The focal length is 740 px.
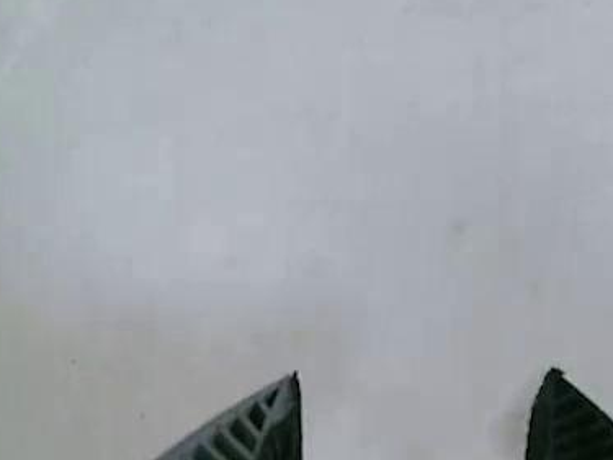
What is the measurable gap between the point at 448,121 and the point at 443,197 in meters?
0.029

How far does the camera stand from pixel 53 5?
0.251 meters

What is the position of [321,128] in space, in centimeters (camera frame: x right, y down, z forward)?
(0.5, -3.2, 23.1)

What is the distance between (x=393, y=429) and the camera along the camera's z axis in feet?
0.604

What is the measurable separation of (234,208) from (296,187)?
20 millimetres

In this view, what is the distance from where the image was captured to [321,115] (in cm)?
23.4

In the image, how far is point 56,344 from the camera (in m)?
0.192

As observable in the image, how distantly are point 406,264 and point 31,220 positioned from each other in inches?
4.15

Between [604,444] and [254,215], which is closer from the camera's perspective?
[604,444]

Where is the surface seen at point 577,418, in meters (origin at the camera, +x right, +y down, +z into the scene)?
(0.042, 0.029, 0.112)

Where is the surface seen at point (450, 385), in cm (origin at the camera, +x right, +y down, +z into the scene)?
(3.8, 4.1, 19.0)

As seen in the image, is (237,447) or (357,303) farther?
(357,303)

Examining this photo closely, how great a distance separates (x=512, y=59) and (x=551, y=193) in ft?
0.177

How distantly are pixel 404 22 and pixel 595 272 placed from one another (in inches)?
4.24

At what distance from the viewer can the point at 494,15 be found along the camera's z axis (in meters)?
0.259

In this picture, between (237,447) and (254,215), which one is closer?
(237,447)

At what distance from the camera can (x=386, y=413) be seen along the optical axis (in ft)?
0.611

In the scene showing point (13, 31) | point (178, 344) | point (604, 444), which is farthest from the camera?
point (13, 31)

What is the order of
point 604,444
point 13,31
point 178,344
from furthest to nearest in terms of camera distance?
point 13,31, point 178,344, point 604,444

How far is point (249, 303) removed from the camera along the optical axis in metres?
0.200

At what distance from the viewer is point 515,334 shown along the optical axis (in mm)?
199

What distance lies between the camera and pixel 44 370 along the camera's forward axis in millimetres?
188
